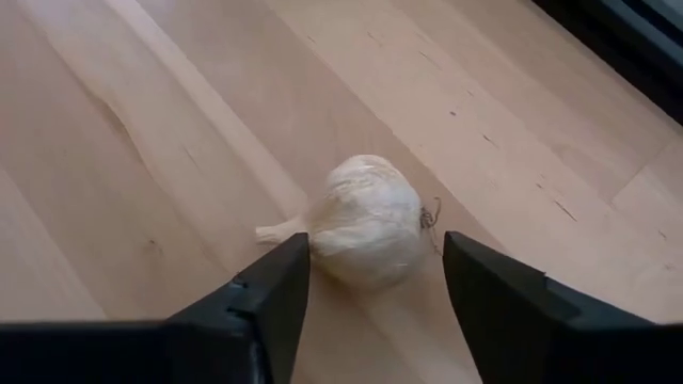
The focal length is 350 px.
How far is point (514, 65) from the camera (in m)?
0.163
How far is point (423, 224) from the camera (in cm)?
14.8
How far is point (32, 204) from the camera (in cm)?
15.5
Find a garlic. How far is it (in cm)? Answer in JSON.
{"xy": [368, 222], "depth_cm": 12.1}
